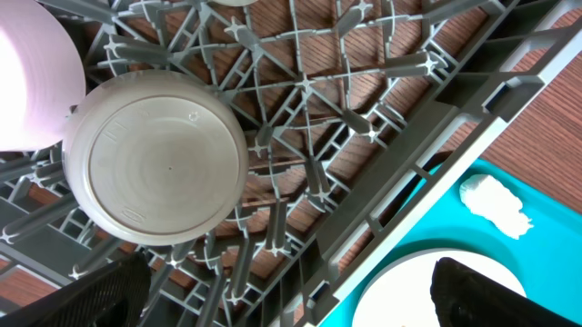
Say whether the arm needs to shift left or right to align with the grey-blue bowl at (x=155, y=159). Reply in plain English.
The grey-blue bowl at (x=155, y=159) is positioned to the gripper's left.
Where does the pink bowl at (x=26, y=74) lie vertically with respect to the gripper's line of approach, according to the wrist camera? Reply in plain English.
On the wrist cam picture, the pink bowl at (x=26, y=74) is away from where the fingers aim, vertically, by 1.6 inches up.
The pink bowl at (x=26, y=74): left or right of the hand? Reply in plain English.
With the gripper as reference, the pink bowl at (x=26, y=74) sits to the left.
